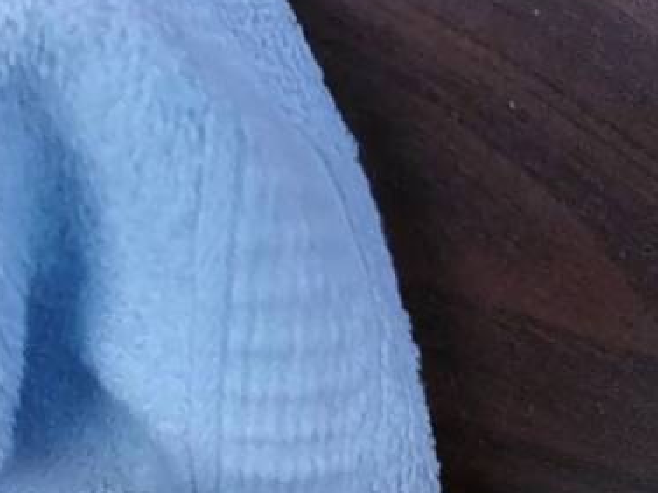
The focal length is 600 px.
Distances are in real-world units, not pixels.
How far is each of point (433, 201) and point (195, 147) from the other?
1.65 inches

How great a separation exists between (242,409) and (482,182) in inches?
2.14

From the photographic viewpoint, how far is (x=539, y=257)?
0.323 ft

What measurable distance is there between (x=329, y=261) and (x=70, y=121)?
0.042 meters

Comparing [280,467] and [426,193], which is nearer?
[280,467]

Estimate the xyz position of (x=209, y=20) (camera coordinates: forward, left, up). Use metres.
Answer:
(0.089, 0.019, 0.036)

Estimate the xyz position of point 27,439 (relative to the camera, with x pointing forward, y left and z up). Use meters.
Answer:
(0.086, 0.050, -0.032)

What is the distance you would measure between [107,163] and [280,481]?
0.166 ft

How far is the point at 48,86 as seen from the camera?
0.077 m

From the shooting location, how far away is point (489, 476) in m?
0.097

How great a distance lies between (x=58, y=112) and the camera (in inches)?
3.06

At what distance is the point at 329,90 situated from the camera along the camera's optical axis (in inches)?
3.87

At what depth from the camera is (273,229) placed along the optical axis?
77 millimetres

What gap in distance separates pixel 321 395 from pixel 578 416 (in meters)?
0.051

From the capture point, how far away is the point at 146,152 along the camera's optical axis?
7.7cm

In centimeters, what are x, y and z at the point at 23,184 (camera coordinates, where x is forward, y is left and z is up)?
(7.8, 4.4, 0.9)

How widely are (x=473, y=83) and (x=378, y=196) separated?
0.027 meters

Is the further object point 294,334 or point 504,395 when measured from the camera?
point 504,395

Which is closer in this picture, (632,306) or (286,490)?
(286,490)

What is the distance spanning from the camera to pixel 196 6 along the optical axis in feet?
0.293

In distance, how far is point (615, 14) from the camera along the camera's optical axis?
10.1 cm
